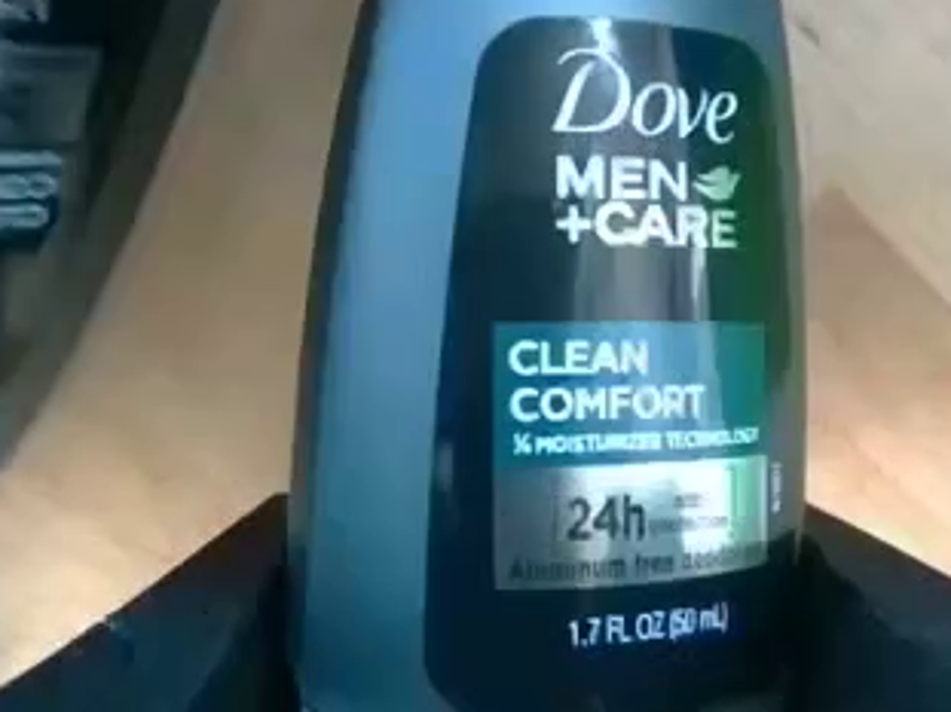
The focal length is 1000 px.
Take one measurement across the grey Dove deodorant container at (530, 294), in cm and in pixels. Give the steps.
Actual size ≈ 4.2 cm
Edge pixels: (301, 381), (802, 381)
Apparent size = 802 - 301 = 501 px
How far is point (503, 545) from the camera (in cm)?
7.4
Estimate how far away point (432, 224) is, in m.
0.074
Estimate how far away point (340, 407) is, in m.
0.078
